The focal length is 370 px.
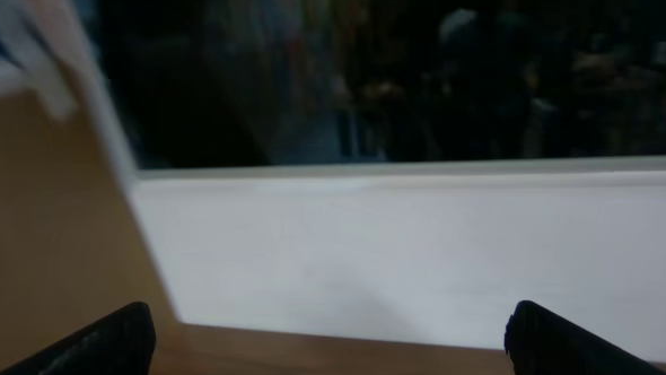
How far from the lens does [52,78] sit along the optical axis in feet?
1.85

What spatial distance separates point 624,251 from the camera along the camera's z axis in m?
0.57

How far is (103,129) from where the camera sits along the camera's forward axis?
658 millimetres

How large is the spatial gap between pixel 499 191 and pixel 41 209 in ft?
2.31

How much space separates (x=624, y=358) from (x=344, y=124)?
55.9 centimetres

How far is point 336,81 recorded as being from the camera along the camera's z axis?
575 millimetres

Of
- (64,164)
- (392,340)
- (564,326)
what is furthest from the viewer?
(392,340)

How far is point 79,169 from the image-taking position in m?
0.61

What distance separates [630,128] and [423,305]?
43.5 centimetres

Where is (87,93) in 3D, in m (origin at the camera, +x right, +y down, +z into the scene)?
(-0.426, -0.164, 0.627)

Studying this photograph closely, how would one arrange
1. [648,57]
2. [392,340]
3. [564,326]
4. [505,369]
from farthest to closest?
[392,340] > [505,369] > [648,57] > [564,326]

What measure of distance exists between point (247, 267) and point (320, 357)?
0.24m

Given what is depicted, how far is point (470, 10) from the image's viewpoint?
1.630 feet

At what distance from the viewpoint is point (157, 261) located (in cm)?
79.4

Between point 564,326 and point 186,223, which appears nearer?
point 564,326

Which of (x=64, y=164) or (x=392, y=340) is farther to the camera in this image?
(x=392, y=340)

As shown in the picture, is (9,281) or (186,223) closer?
(9,281)

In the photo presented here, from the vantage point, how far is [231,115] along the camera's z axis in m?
0.64

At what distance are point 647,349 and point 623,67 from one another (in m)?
0.50

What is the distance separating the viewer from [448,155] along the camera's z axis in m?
0.60

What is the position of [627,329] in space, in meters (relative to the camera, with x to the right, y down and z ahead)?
(0.509, 0.246, 0.632)

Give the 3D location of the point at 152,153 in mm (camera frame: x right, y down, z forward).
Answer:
(-349, -67, 704)

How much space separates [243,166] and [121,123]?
247mm
